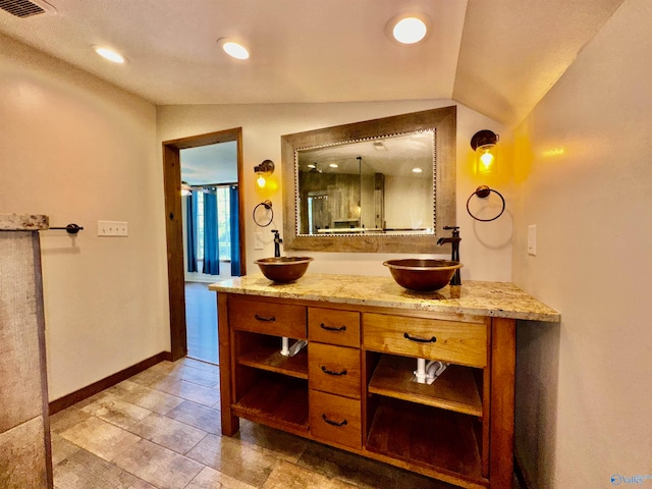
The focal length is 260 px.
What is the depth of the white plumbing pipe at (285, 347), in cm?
154.6
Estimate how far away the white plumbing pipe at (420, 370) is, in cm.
123.2
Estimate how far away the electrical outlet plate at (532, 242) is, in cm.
117.4
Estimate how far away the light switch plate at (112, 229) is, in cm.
199.2
